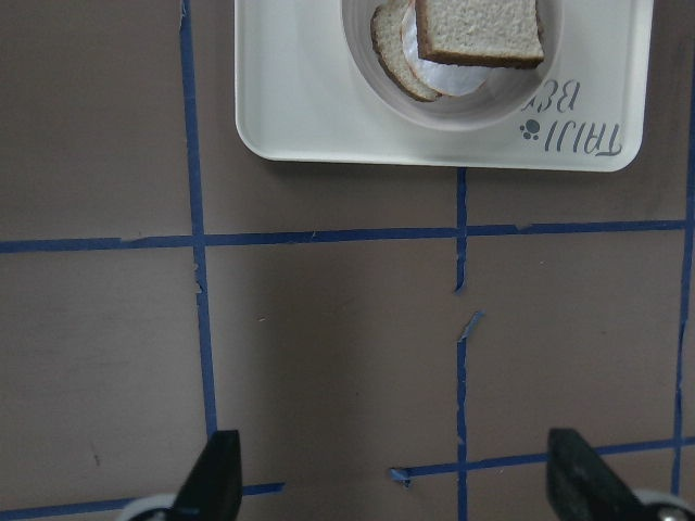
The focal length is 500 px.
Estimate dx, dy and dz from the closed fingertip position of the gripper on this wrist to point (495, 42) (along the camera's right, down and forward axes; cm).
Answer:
(9.2, -21.5, 20.2)

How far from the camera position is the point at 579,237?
49.5 cm

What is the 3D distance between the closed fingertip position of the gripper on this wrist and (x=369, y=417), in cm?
33.9

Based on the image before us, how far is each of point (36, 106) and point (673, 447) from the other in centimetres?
70.3

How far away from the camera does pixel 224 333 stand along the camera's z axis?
1.516 feet

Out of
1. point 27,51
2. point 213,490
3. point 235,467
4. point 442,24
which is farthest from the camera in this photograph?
point 27,51

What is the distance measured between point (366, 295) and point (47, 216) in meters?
0.289

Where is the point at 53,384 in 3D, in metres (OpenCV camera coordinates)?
(-0.267, 0.112, 0.447)

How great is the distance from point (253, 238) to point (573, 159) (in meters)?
0.315

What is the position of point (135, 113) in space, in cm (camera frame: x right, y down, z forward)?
(-18.7, -12.6, 43.3)

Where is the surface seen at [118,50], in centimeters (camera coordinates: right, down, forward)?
(-19.8, -17.8, 42.6)

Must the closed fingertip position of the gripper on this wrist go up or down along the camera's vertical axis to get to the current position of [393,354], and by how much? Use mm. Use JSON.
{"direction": "down", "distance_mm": 32}

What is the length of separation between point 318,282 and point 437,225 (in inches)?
4.89

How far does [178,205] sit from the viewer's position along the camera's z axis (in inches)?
17.53

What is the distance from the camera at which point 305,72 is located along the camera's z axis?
44.6 centimetres

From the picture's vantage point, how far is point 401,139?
1.515ft

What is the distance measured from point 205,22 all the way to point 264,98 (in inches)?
3.14

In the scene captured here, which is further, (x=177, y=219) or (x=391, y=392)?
(x=391, y=392)

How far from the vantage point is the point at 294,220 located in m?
0.460

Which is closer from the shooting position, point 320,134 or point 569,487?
point 569,487

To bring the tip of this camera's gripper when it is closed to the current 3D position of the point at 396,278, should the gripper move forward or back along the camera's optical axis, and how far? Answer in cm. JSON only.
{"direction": "forward", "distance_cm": 31.5}

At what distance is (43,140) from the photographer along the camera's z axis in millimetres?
426

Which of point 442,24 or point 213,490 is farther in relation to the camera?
point 442,24

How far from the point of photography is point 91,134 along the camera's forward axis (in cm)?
43.0

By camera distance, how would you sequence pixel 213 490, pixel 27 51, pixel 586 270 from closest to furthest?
pixel 213 490 → pixel 27 51 → pixel 586 270

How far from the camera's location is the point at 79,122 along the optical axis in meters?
0.428

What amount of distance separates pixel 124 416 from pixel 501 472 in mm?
370
